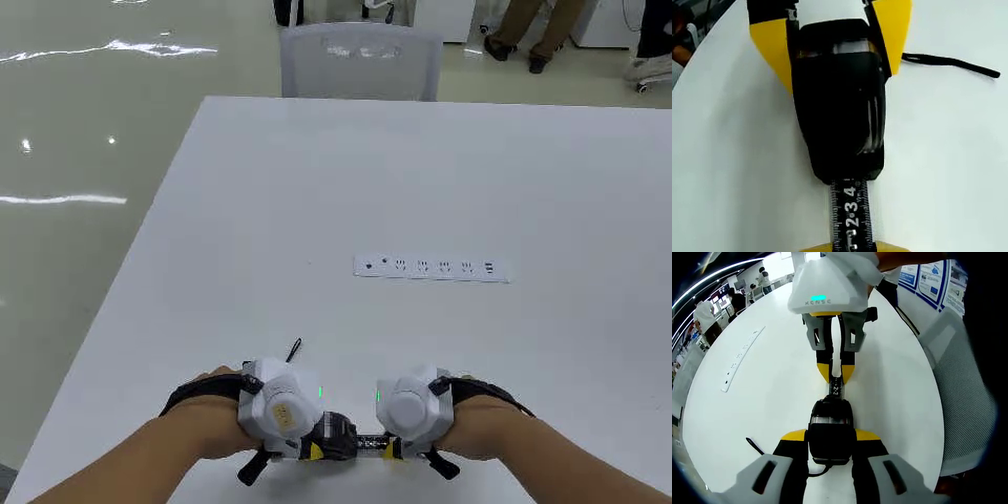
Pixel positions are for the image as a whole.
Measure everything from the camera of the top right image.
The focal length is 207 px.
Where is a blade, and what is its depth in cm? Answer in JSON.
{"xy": [852, 217], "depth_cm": 12.2}
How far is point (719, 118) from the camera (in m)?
0.174
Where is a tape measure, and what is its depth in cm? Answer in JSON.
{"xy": [845, 102], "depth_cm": 8.9}
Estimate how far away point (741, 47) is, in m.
0.224
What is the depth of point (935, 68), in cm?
18.7
